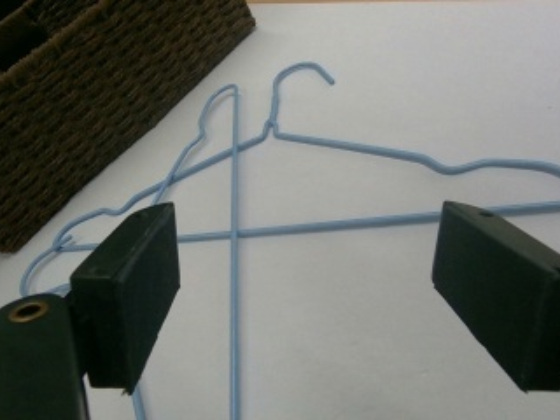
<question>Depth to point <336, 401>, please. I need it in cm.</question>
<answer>18.8 cm.</answer>
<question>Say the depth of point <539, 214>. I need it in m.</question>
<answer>0.212 m.</answer>
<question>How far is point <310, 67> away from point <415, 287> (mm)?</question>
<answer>248 mm.</answer>
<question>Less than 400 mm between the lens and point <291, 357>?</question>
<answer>Yes.</answer>
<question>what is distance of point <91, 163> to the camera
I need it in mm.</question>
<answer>374 mm.</answer>
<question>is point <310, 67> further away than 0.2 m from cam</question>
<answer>Yes.</answer>
